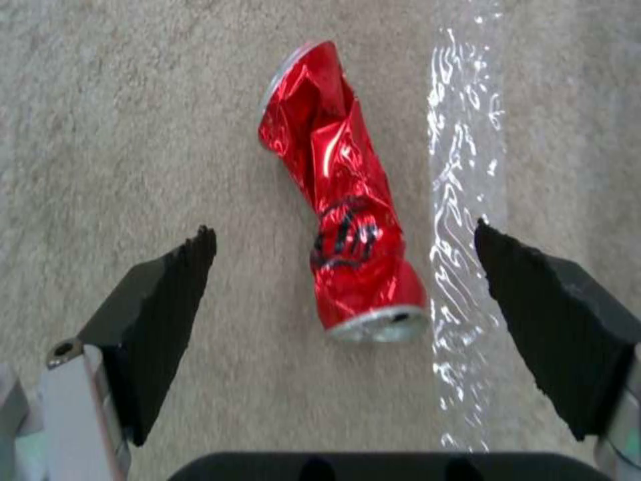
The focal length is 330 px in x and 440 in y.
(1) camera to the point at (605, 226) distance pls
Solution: 18.5 cm
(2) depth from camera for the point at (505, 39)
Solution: 19.4 cm
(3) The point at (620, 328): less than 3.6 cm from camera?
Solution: no
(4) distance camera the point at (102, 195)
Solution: 18.6 cm
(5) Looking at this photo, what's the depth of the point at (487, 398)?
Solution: 17.8 cm
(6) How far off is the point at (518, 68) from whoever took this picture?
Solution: 19.3 cm
